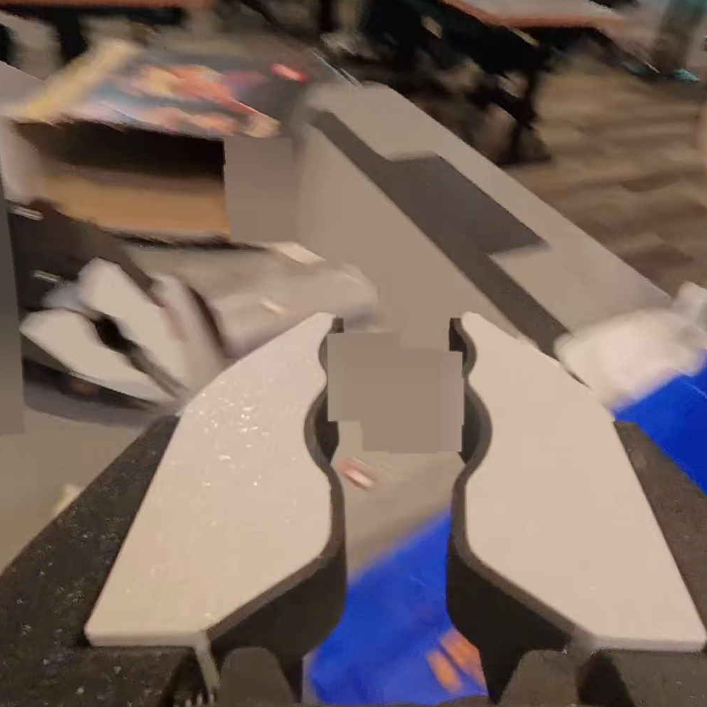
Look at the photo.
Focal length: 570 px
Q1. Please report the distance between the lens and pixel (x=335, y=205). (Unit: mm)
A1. 659 mm

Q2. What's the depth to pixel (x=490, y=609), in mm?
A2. 69 mm

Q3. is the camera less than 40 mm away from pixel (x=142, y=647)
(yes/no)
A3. no

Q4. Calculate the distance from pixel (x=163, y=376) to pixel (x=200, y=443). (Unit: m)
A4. 0.304 m

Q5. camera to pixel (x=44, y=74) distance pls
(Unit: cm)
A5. 255.7 cm

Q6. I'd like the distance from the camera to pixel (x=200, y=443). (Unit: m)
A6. 0.090 m

